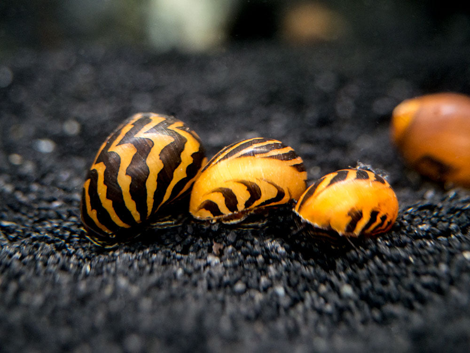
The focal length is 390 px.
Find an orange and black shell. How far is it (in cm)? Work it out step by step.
Position in the image: (138, 175)
Endpoints: (88, 236), (184, 123)
Apparent size = √((184 - 88)² + (236 - 123)²) = 148 px
True size ≈ 2.2 cm
Distance = focal length · true size / apparent size = 390 · 2.2 / 148 = 5.8 cm
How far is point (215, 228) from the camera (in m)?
0.059
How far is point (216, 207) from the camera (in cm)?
5.8
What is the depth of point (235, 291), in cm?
5.0
